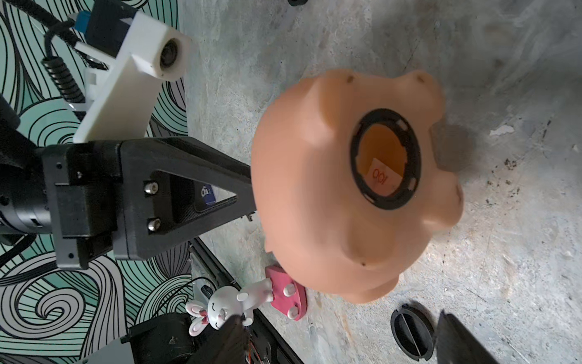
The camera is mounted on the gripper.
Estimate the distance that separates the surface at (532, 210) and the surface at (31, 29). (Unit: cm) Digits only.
70.7
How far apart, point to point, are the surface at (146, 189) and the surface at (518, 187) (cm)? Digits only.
20.7
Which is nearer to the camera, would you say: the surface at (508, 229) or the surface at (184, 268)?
surface at (508, 229)
